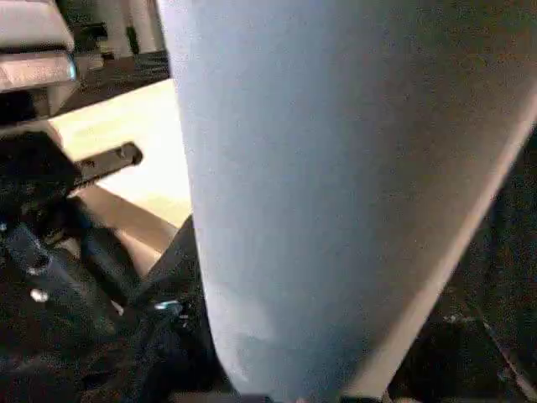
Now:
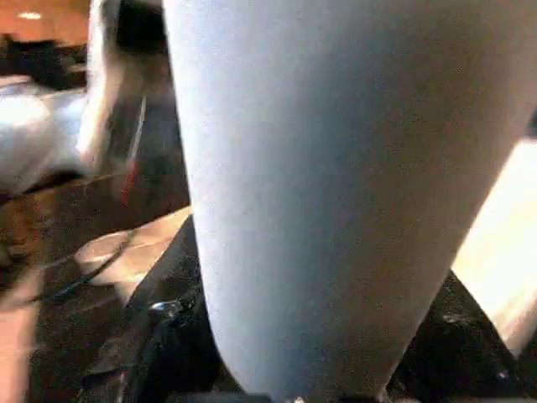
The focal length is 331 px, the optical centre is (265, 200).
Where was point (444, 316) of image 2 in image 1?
on the gripper
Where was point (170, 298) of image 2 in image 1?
on the gripper
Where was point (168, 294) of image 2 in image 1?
on the gripper
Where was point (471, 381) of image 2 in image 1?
on the gripper
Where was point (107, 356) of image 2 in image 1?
on the gripper
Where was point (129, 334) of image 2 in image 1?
on the gripper
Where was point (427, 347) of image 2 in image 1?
on the gripper
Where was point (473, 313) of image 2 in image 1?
on the gripper
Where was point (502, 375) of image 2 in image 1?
on the gripper
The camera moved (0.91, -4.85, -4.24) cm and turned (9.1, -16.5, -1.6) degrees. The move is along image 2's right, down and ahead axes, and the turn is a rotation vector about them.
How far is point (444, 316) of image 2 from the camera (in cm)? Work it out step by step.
In image 1: it moves with the camera, so can't triangulate
Depth ≈ 7.0 cm
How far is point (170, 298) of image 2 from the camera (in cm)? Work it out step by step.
In image 1: it moves with the camera, so can't triangulate
Depth ≈ 6.9 cm
